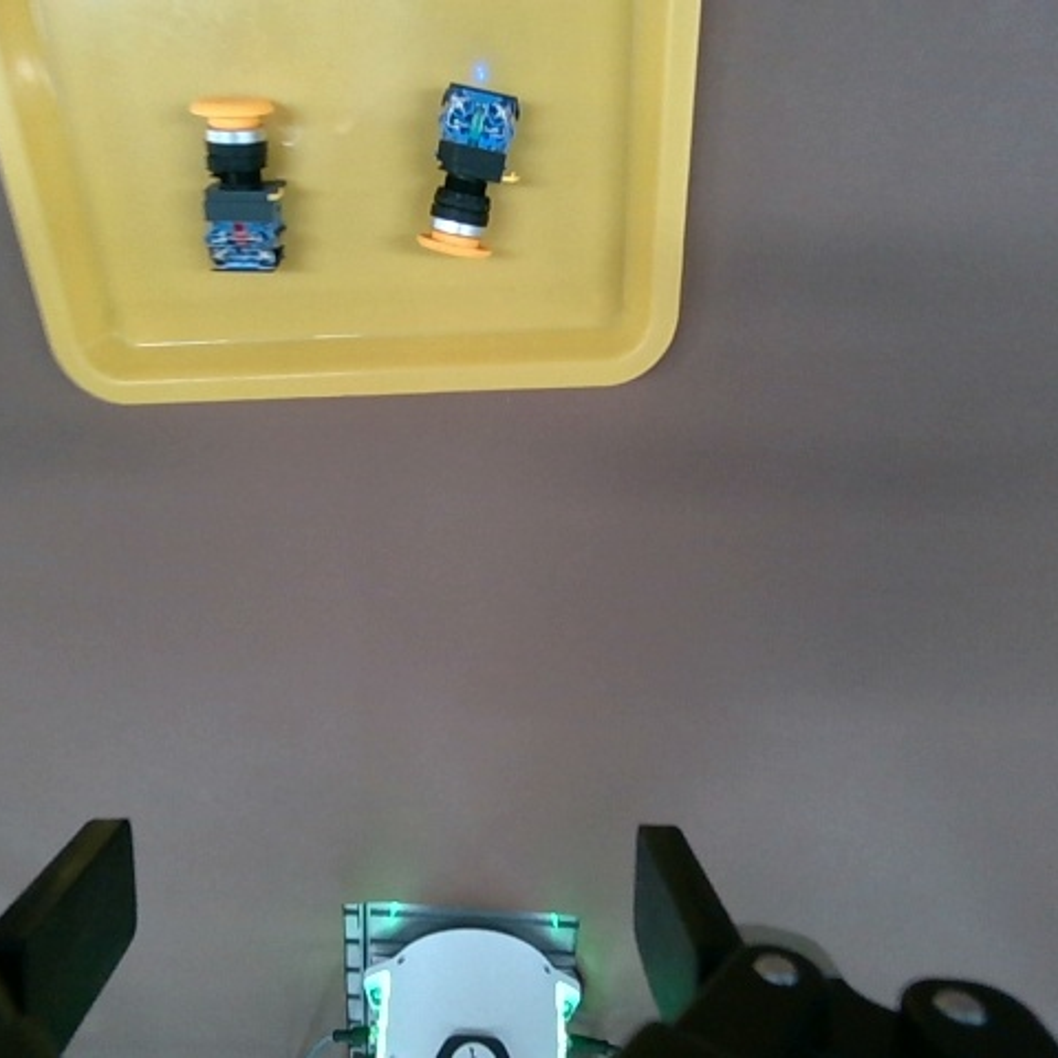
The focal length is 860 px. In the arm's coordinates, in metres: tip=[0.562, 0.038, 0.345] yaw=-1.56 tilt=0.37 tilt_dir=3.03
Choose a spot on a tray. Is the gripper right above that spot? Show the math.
Tray: at (355, 364)
Going straight down, the gripper lands at: (452, 350)
Error right in the picture ≈ -0.053 m
Error up in the picture ≈ -0.007 m
Picture right, in the arm's axes = (cos(yaw), sin(yaw)) = (cos(-1.56), sin(-1.56)) = (0.011, -1.000)
Picture up, in the arm's axes = (-sin(yaw), cos(yaw)) = (1.000, 0.011)
Move = error right × picture right + error up × picture up = -0.053 × (0.011, -1.000) + (-0.007) × (1.000, 0.011) = (-0.008, 0.053) m
Goal = tip + move = (0.562, 0.038) + (-0.008, 0.053) = (0.554, 0.091) m
Distance to move = √((-0.008)² + 0.053²) = 0.054 m
Lined up (within 0.02 m)? 0.054 ≥ 0.02, so no
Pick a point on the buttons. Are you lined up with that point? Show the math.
Buttons: at (241, 190)
Going straight down, the gripper lands at: (452, 350)
Error right in the picture ≈ -0.102 m
Error up in the picture ≈ 0.085 m
Picture right, in the arm's axes = (cos(yaw), sin(yaw)) = (cos(-1.56), sin(-1.56)) = (0.011, -1.000)
Picture up, in the arm's axes = (-sin(yaw), cos(yaw)) = (1.000, 0.011)
Move = error right × picture right + error up × picture up = -0.102 × (0.011, -1.000) + 0.085 × (1.000, 0.011) = (0.084, 0.103) m
Goal = tip + move = (0.562, 0.038) + (0.084, 0.103) = (0.646, 0.141) m
Distance to move = √(0.084² + 0.103²) = 0.133 m
Lined up (within 0.02 m)? 0.133 ≥ 0.02, so no
